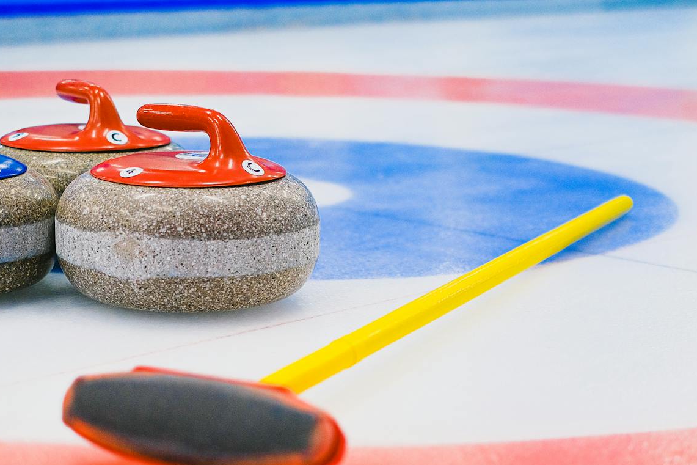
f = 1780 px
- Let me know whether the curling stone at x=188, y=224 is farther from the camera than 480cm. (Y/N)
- N
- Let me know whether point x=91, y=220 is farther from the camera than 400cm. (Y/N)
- N
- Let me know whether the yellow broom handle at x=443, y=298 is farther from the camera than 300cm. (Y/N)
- N
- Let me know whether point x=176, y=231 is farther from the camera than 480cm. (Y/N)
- N
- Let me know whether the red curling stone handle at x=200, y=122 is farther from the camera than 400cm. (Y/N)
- N
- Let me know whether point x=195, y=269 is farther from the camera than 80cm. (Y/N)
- Y
